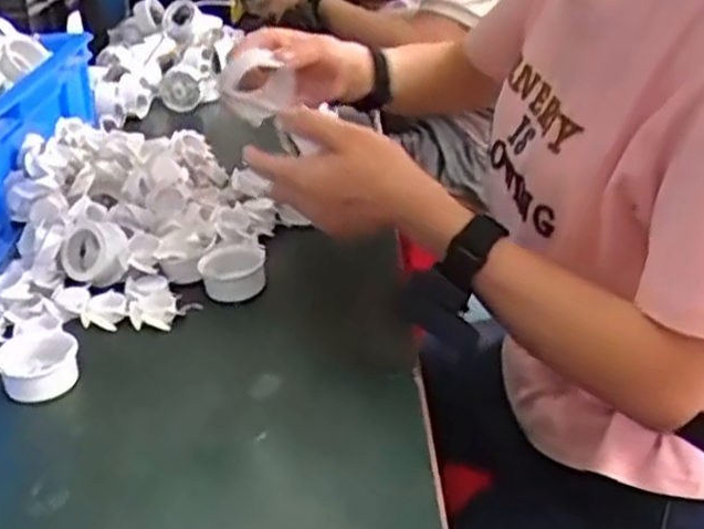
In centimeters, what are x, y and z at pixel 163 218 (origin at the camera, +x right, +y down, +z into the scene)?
(-16.2, -3.9, 72.4)

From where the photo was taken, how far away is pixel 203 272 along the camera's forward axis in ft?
2.162

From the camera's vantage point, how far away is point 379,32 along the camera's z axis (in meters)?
1.297

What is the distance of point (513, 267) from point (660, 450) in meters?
0.220

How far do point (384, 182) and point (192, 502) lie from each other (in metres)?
0.250

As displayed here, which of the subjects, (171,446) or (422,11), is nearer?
(171,446)

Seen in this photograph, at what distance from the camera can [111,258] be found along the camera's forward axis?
67.0cm

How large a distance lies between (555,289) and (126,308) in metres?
0.320

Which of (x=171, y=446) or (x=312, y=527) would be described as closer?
(x=312, y=527)

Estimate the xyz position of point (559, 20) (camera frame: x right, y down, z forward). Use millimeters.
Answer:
(167, -195, 685)

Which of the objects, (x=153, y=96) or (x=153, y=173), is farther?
(x=153, y=96)

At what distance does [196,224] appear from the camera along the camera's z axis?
0.717 metres

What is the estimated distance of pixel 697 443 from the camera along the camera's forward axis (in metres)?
0.655

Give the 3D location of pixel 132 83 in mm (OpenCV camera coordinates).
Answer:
(-267, -219, 1023)

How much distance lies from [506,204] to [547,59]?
0.176 metres

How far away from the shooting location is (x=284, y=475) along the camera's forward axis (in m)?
0.497

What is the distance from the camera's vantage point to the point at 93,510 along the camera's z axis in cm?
47.8

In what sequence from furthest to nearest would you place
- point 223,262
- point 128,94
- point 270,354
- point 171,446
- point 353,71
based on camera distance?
point 128,94, point 353,71, point 223,262, point 270,354, point 171,446

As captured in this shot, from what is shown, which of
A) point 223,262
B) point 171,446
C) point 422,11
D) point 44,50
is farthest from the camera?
point 422,11

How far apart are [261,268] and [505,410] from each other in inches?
10.30

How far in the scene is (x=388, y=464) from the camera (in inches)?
18.77

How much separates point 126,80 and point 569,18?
565 mm

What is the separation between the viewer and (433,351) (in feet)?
2.420
